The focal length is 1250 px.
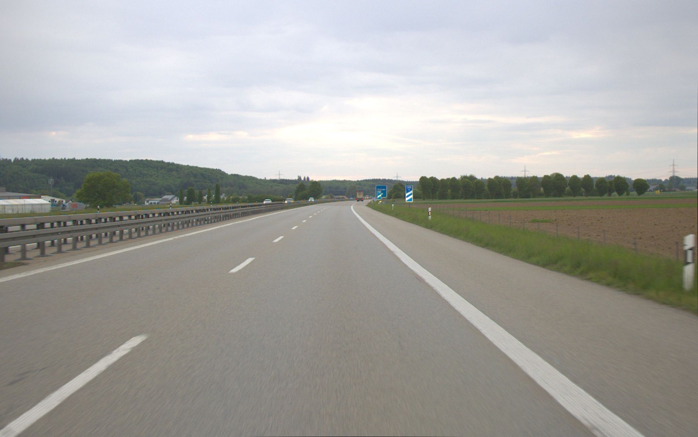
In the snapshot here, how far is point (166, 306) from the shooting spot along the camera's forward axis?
17212mm

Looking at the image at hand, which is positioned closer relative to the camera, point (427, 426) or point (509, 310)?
point (427, 426)

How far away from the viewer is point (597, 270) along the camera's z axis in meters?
24.4

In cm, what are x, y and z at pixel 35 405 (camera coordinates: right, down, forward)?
(-226, 138, 905)

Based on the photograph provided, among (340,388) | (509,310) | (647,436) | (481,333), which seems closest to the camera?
(647,436)

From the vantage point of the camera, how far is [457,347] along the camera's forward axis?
12747mm

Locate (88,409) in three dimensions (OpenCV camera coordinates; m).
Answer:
(-1.86, 1.39, 8.95)

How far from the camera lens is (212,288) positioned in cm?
2059

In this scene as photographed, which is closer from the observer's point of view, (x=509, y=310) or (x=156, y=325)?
(x=156, y=325)

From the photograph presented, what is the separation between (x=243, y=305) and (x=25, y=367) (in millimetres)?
6481

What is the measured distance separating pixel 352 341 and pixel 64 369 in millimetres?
3472

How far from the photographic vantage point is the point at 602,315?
16.4 meters

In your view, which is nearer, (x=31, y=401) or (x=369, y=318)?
(x=31, y=401)

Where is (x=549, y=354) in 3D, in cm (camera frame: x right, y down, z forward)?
(199, 137, 1227)

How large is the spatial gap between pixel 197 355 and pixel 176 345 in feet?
2.24

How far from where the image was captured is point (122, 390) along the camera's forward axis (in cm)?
983

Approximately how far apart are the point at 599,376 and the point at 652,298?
881cm

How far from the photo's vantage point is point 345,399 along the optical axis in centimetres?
956

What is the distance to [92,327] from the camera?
566 inches

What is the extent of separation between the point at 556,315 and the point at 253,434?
9.06m

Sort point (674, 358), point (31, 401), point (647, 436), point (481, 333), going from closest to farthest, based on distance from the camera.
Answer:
point (647, 436) < point (31, 401) < point (674, 358) < point (481, 333)

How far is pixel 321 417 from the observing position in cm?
871

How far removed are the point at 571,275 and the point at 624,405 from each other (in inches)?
629
